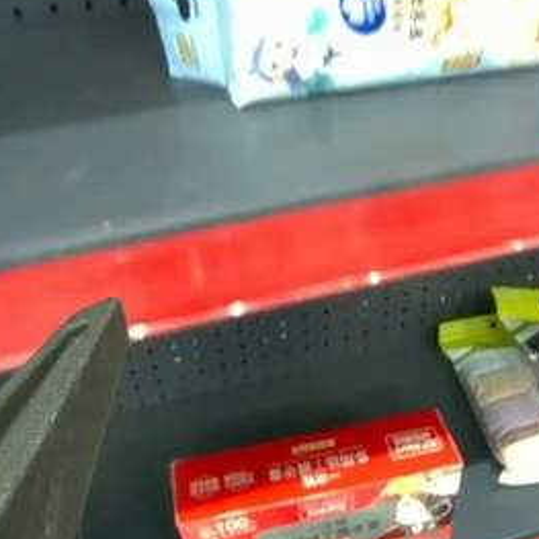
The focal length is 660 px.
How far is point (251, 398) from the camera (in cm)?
75.3
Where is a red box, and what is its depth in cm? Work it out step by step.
Location: (320, 496)
Opposite edges: (179, 533), (462, 466)
Apparent span = √((462 − 179)² + (533 − 466)²) = 291 px
Actual span ≈ 23.2 cm
Distance from the camera = focal length × actual span ÷ apparent span = 660 × 23.2 ÷ 291 = 52.6 cm
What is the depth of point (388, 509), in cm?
55.5
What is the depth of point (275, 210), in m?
0.295
